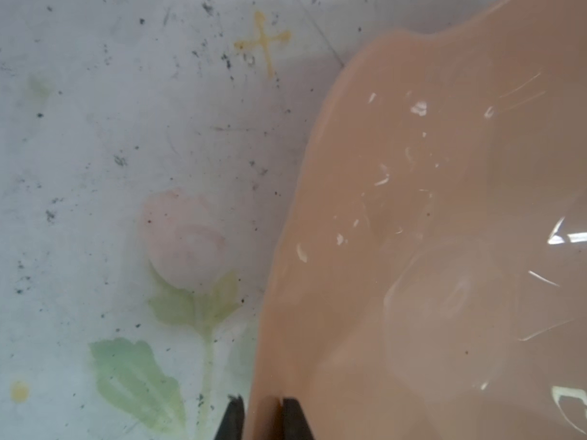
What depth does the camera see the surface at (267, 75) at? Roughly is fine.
15 centimetres.
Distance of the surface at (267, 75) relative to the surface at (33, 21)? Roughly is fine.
9 centimetres.
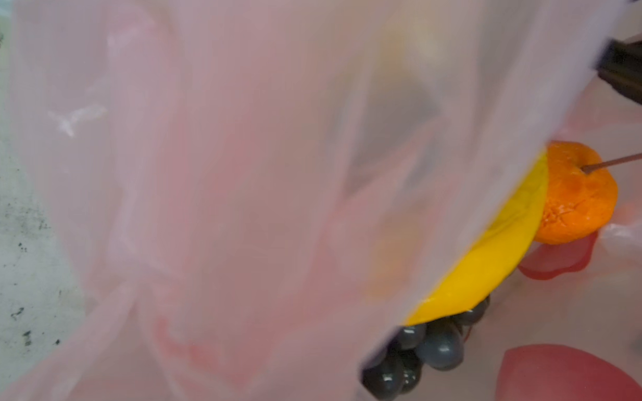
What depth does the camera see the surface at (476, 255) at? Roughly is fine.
14 centimetres.
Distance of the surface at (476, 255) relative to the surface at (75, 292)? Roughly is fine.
17 centimetres.
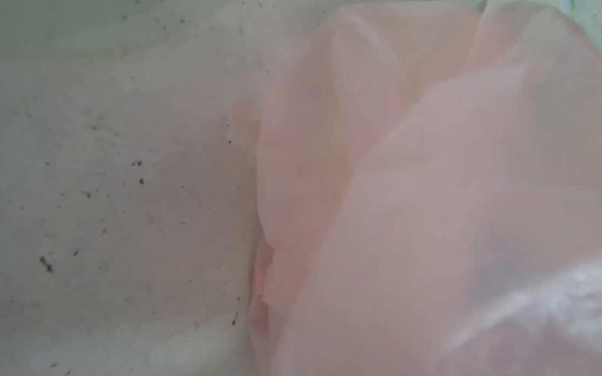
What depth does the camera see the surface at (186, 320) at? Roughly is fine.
13 centimetres.
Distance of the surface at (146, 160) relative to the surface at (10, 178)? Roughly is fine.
3 centimetres.
